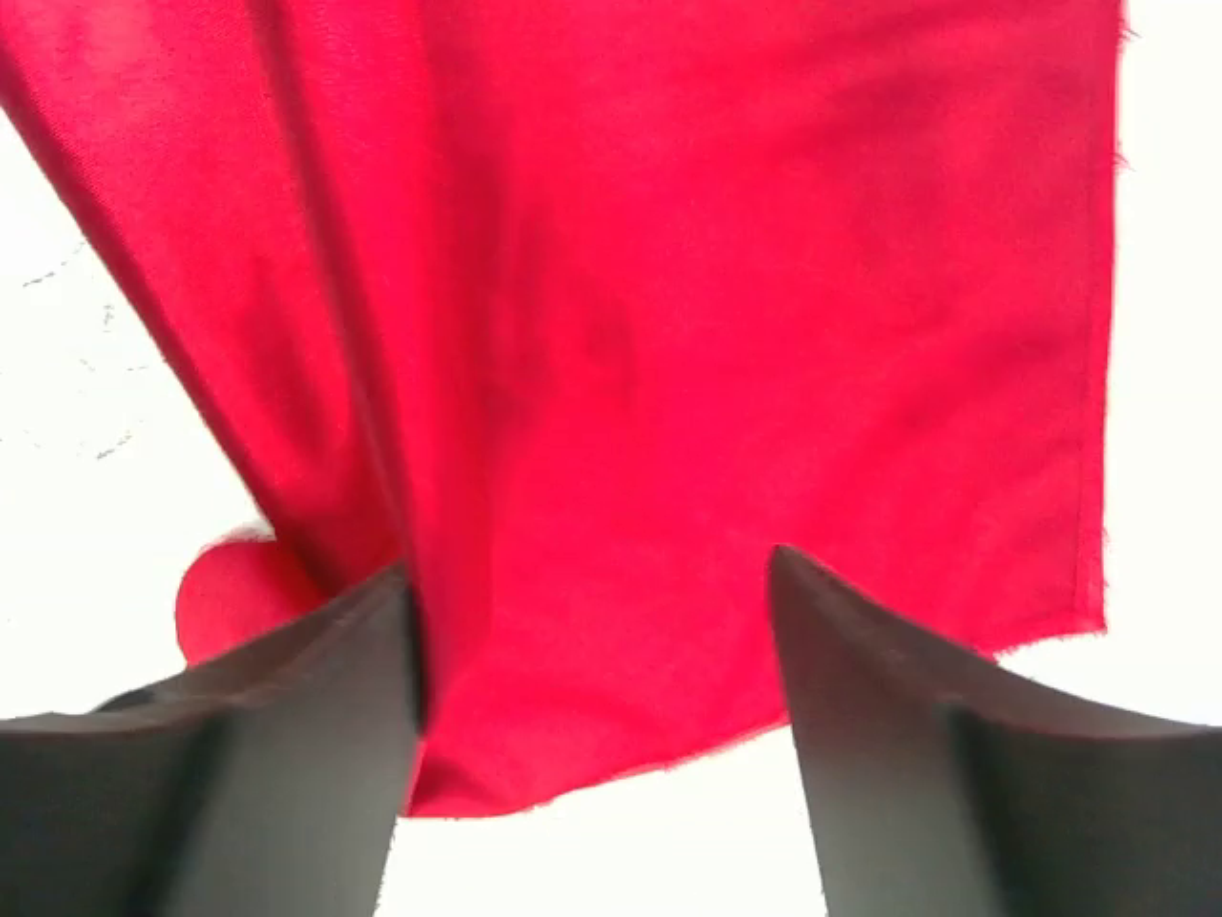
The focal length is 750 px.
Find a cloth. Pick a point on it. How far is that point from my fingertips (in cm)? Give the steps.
Where the fingertips would meet: pixel (604, 563), depth ≈ 14.9 cm
Cloth: pixel (566, 306), depth ≈ 21.8 cm
Forward = object depth - fingertip depth = 21.8 - 14.9 = 6.9 cm
Right of the fingertips ≈ -1.2 cm
Down from the fingertips ≈ -6.6 cm
Distance = √(forward² + right² + down²) = √(6.9² + (-1.2)² + (-6.6)²) = 9.6 cm
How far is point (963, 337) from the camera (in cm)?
23.7
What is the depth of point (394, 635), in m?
0.119
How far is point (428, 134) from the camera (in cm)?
19.2
